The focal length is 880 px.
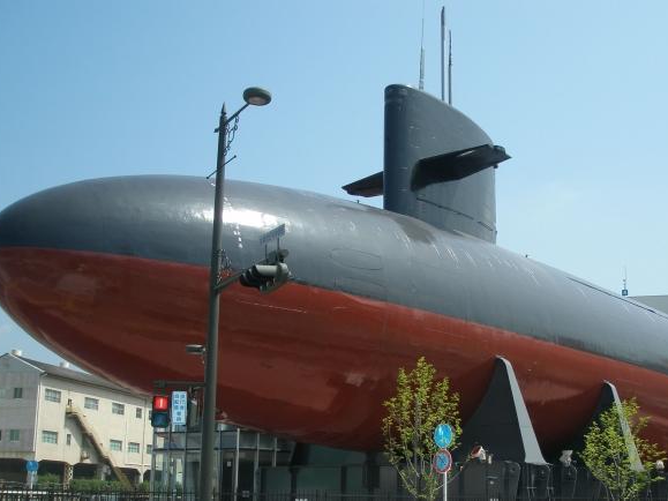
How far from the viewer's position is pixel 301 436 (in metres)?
18.5

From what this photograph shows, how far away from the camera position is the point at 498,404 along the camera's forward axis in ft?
62.1

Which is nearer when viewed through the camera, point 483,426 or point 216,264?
point 216,264

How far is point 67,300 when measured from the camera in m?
14.6

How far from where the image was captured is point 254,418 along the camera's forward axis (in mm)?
17171

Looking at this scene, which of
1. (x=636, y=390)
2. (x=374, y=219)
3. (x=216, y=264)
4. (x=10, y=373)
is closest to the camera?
(x=216, y=264)

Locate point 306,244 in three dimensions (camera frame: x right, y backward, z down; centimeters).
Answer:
(-51, -1612, -12)

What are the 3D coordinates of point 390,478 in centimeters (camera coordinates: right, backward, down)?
(128, -2006, 518)

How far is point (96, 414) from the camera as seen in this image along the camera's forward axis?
61.9 metres

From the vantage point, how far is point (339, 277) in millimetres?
16250

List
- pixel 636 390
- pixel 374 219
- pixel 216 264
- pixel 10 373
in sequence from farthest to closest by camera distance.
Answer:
pixel 10 373, pixel 636 390, pixel 374 219, pixel 216 264

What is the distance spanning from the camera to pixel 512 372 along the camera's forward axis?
62.5 feet

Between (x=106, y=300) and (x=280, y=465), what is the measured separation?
36.9 ft

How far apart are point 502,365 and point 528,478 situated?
2.41 meters

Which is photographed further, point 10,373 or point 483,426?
point 10,373

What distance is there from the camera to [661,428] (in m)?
26.7

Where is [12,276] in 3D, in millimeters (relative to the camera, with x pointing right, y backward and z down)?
(-5317, -14582, 429)

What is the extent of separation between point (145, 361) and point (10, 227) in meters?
3.21

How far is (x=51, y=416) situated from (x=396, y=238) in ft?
152

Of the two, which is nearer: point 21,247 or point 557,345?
point 21,247

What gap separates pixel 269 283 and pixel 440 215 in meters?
10.3

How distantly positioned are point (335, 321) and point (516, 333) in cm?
552

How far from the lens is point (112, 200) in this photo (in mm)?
15123
